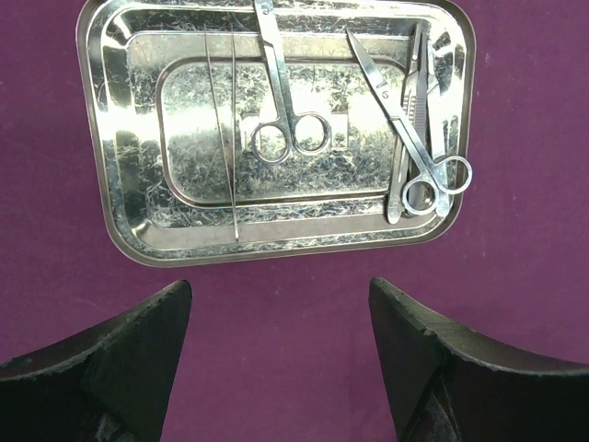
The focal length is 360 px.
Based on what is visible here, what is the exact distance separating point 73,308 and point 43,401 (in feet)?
0.683

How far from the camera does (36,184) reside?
8.43 inches

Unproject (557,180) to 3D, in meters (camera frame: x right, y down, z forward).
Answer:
(0.210, -0.035, 0.290)

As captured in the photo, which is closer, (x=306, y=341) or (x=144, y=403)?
(x=144, y=403)

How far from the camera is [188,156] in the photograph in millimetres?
226

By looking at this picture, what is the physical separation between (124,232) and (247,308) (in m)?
0.098

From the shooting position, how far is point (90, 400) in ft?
0.243

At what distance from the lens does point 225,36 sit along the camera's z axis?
21.4 centimetres

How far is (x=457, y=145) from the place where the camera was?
25.9cm

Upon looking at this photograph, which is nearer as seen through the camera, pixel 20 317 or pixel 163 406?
pixel 163 406

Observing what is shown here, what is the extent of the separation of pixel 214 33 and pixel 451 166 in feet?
0.603

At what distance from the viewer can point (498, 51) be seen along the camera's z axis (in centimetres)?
25.2

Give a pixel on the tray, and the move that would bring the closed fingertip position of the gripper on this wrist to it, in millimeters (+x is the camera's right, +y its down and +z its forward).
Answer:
(100, 175), offset (-115, -54, 71)

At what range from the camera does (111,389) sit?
8.3 centimetres

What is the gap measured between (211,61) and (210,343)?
192mm

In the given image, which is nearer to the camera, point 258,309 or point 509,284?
point 258,309

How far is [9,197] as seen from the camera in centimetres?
21.3

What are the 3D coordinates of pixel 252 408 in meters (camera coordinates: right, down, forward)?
(-0.038, 0.147, 0.284)
